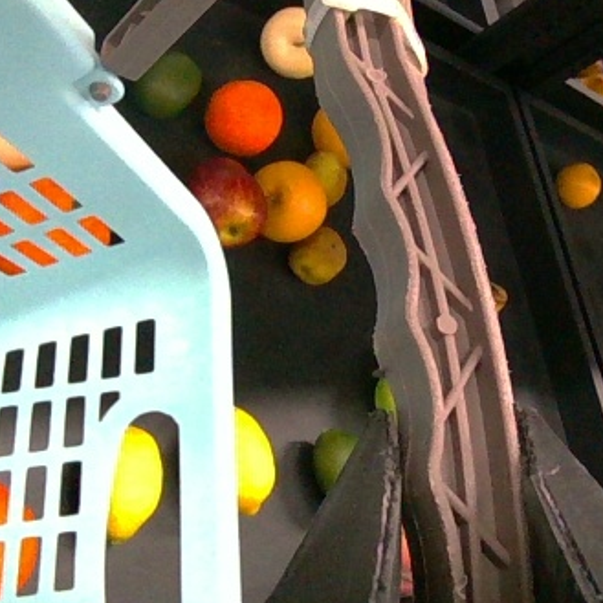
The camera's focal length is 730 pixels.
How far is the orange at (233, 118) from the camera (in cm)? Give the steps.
True span ≈ 7.4 cm
Edge pixels: (206, 118), (281, 118)
Apparent span = 281 − 206 = 75 px
Distance from the camera = focal length × true span ÷ apparent span = 730 × 7.4 ÷ 75 = 72.0 cm
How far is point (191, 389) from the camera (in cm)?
27.1
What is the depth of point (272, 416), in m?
0.663
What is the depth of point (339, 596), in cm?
6.5
